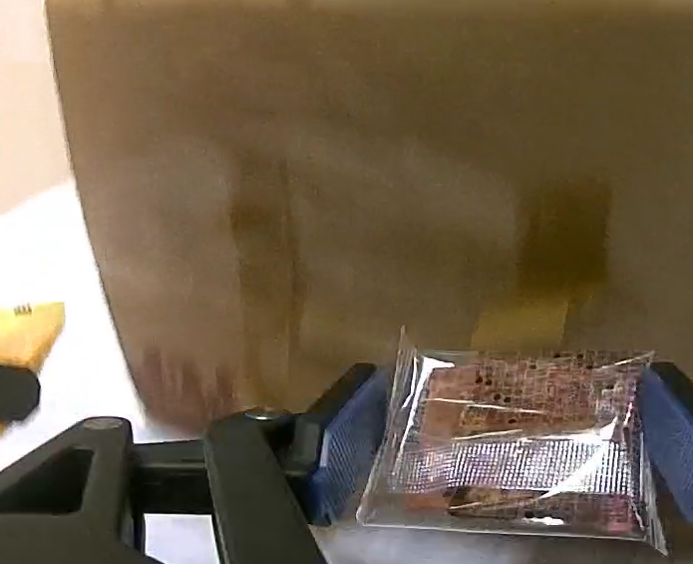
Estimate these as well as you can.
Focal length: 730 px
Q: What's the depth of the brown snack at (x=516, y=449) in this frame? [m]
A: Roughly 0.136 m.
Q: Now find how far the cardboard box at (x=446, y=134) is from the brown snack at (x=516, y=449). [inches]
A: Roughly 4.5 in.
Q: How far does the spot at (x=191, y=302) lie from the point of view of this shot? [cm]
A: Roughly 31.9 cm.
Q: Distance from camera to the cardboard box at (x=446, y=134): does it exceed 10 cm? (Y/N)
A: Y.
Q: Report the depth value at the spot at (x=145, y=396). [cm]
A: Roughly 37.9 cm.
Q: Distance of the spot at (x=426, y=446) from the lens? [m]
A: Roughly 0.143 m.
